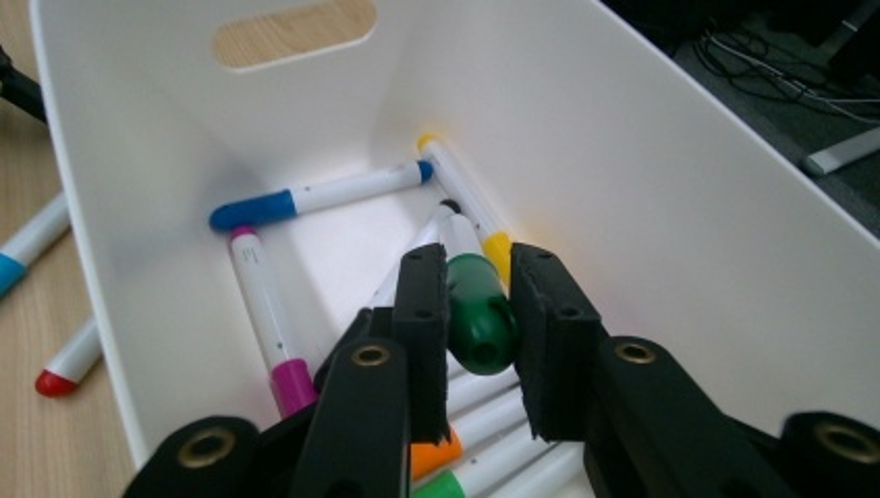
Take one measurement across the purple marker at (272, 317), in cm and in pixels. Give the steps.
Physical size ≈ 1.6 cm
Opposite edges: (254, 324), (285, 314)
Size in the image = √((285 - 254)² + (324 - 314)²) = 33 px
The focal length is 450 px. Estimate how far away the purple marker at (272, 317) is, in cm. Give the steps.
Distance from the camera = focal length · physical size / size in the image = 450 · 1.6 / 33 = 21.8 cm
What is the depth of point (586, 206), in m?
0.220
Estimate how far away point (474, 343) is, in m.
0.088
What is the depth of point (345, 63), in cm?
24.6
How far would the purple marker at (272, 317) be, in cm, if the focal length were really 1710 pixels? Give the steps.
Distance from the camera = focal length · physical size / size in the image = 1710 · 1.6 / 33 = 82.9 cm
